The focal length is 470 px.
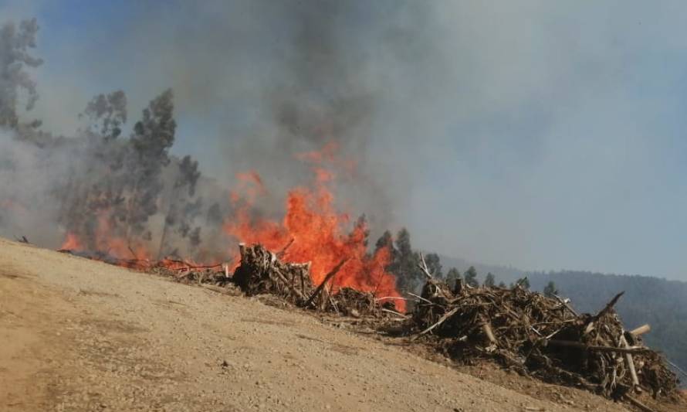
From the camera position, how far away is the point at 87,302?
8.98 meters

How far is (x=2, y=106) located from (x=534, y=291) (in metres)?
60.3

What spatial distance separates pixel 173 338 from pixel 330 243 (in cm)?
1832

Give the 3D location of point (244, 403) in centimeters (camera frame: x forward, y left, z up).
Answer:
(550, 116, -231)

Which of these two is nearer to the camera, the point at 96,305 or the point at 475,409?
the point at 475,409

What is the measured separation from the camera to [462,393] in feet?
25.1

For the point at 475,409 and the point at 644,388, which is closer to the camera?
the point at 475,409

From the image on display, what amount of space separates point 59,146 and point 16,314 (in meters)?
60.9

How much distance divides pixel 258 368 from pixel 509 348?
6017mm

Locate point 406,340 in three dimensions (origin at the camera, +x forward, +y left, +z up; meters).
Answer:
(11.25, -1.51, -3.22)

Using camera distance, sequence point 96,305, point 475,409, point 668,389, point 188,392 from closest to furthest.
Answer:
point 188,392 < point 475,409 < point 96,305 < point 668,389

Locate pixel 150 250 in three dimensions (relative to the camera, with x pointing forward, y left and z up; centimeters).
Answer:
(5975, 2450, -569)

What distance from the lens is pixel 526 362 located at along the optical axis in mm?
10086

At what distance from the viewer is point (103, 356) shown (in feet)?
20.5

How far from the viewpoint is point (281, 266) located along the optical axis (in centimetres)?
1570

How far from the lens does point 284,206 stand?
4750cm

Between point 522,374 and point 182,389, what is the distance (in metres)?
7.00

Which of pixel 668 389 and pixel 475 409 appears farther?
pixel 668 389

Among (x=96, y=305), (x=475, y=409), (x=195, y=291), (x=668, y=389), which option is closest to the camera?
(x=475, y=409)

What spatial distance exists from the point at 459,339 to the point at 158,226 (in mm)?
74158

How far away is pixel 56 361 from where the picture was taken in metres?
5.84

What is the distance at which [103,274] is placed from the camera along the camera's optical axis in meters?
13.3

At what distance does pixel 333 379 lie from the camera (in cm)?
711
